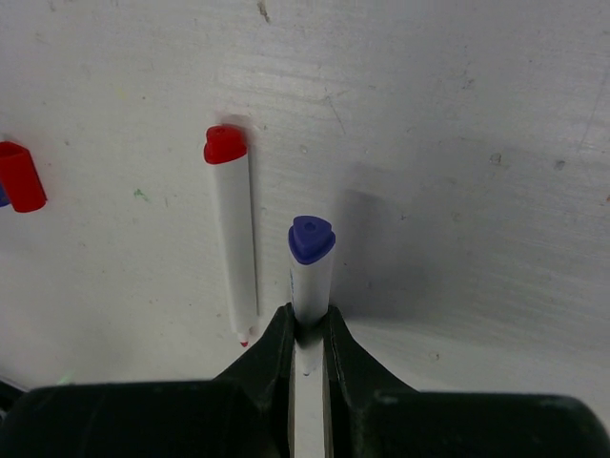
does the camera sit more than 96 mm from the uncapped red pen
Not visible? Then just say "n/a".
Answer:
Yes
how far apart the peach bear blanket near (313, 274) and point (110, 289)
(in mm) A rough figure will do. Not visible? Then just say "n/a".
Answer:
n/a
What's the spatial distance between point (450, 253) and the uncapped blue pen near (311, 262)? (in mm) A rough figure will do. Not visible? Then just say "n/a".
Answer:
41 mm
